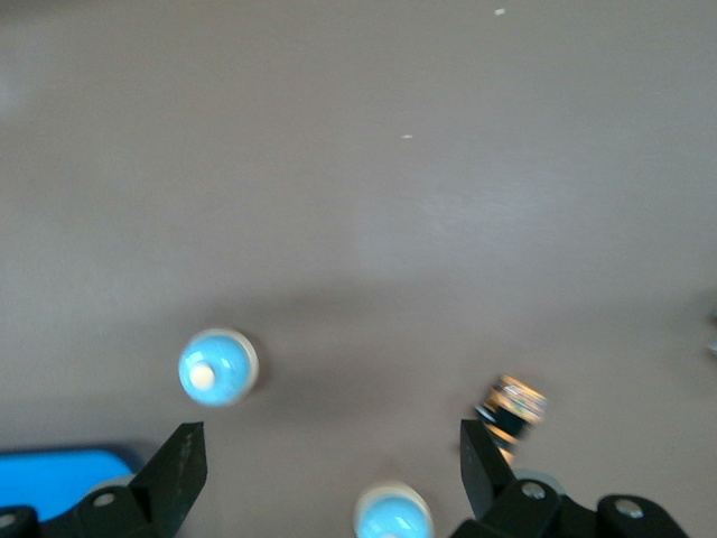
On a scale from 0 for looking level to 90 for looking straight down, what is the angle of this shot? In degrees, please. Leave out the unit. 85
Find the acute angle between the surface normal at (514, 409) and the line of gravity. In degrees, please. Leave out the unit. 4
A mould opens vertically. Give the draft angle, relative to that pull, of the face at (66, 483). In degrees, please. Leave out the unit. 87
